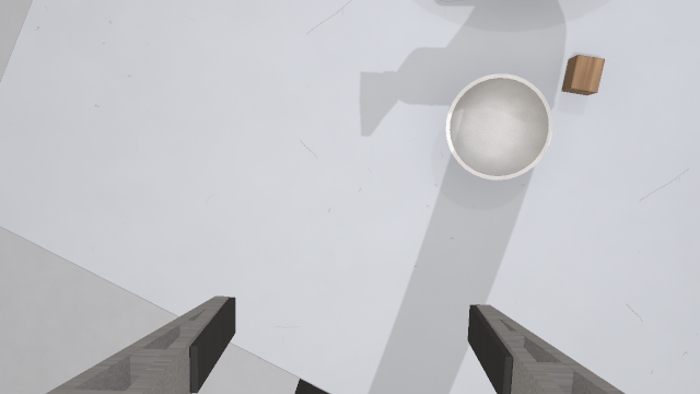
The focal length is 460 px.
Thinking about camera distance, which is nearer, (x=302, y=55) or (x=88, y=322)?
(x=302, y=55)

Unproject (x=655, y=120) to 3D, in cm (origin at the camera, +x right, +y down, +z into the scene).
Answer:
(24.2, -6.0, 36.3)

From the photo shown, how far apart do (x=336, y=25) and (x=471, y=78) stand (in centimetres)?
11.7

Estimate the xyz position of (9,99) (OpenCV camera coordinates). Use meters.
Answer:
(-0.290, -0.083, 0.390)

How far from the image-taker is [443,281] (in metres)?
0.39

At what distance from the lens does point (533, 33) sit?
0.36 meters

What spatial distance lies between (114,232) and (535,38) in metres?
0.39

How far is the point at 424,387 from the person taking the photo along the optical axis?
0.39 meters

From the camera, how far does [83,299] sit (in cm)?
128.9

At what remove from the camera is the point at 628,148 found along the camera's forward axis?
36.6 cm

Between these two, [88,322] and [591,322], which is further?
[88,322]

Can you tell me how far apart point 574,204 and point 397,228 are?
0.14 m

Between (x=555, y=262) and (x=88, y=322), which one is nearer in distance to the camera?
(x=555, y=262)

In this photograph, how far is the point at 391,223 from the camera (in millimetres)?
382

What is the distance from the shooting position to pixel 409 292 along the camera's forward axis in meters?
0.39

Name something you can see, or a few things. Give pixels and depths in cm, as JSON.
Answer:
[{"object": "block", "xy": [583, 74], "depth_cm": 34.5}, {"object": "bowl", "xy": [499, 126], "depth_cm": 36.6}]

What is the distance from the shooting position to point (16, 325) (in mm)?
1307

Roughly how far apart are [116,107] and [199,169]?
0.284ft
